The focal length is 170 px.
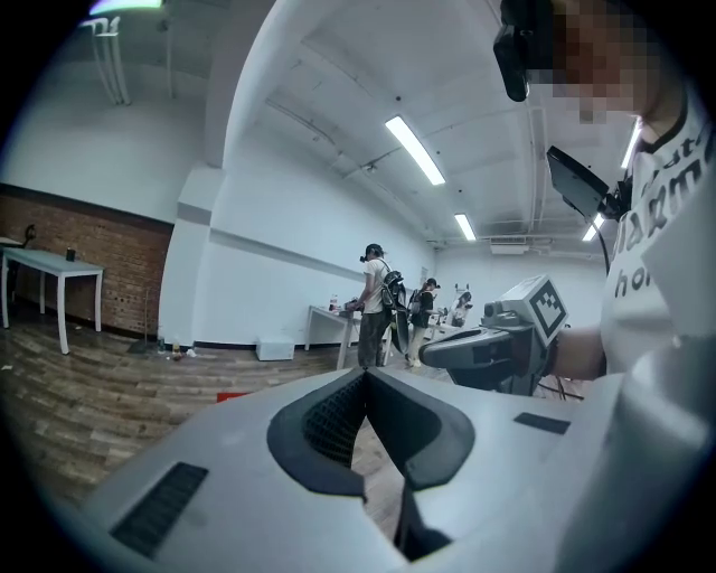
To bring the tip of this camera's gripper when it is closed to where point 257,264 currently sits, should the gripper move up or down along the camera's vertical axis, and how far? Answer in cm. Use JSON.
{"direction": "up", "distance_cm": 31.1}

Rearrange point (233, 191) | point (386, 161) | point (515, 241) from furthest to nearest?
1. point (515, 241)
2. point (386, 161)
3. point (233, 191)

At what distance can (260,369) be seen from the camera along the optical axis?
1.64m

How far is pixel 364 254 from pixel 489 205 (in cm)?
296.6

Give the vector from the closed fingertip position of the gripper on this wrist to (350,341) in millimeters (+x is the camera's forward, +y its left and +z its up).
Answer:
(3146, 206, -1102)

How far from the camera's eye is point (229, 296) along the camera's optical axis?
6.064ft

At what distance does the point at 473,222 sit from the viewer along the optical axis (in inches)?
144.87

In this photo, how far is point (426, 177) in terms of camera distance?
266.8 cm

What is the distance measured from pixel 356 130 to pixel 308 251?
1.90m

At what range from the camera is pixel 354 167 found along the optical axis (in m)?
2.48

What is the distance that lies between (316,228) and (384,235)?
159.8 cm

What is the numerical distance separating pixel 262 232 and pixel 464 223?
353.3cm

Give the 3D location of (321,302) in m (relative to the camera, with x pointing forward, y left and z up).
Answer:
(2.767, 0.651, -0.315)

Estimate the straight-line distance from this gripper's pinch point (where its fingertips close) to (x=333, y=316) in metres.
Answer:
2.16

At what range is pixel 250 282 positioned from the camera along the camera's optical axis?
2009 mm

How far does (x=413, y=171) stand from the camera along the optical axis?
8.480ft

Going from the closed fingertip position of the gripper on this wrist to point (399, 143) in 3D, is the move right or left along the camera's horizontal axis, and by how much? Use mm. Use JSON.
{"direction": "right", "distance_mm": 570}

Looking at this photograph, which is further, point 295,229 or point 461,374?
point 295,229

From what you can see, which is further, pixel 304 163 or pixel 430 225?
pixel 430 225

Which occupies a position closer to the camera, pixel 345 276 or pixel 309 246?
pixel 309 246

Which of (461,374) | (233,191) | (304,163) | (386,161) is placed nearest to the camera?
(461,374)

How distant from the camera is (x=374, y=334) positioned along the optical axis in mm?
1718

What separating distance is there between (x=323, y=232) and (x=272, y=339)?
174.6 cm

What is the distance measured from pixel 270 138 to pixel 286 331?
2.87 m

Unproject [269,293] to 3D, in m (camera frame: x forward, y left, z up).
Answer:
(2.190, 1.278, -0.138)

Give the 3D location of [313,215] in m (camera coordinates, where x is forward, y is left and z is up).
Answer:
(2.425, 0.714, 1.045)

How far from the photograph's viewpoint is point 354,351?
294.1 cm
